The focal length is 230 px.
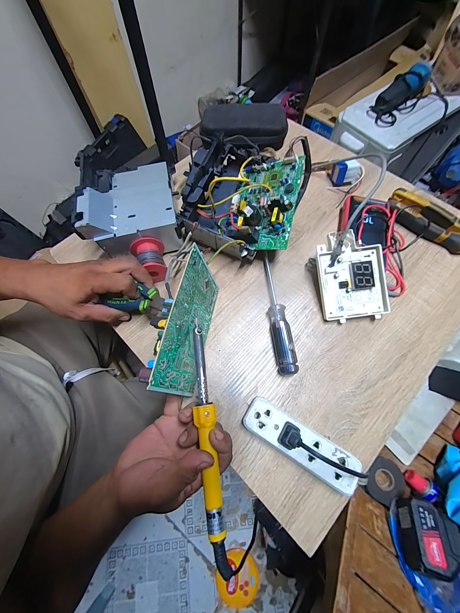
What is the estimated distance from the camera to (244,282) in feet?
1.258

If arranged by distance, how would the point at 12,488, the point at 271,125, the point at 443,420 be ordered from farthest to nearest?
the point at 443,420 > the point at 271,125 > the point at 12,488

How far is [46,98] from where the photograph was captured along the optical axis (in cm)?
86.1

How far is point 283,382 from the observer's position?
0.326 m

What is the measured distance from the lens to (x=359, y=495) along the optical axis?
0.536 meters

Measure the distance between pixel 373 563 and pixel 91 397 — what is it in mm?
660

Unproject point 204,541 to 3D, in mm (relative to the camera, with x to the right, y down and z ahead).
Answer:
(-93, 859, 824)

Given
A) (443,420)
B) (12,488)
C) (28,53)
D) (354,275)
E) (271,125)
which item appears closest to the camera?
(12,488)

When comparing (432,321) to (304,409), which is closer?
(304,409)

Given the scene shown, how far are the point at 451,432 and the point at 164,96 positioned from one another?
2015 mm

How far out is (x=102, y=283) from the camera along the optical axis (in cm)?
29.4

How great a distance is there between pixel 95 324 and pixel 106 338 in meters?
0.042

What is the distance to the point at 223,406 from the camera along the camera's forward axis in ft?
1.034

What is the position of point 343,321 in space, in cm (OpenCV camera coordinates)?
(17.3, 2.2, 34.3)

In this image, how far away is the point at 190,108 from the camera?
1.462 m

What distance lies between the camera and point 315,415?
30.9cm

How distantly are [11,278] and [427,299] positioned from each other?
60.8cm

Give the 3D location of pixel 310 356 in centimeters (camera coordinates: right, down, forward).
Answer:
(12.1, 7.5, 33.7)

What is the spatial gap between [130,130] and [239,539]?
1739 mm

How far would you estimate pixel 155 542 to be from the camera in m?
0.829

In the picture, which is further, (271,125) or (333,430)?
(271,125)

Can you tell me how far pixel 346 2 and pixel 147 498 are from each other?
2.032 metres
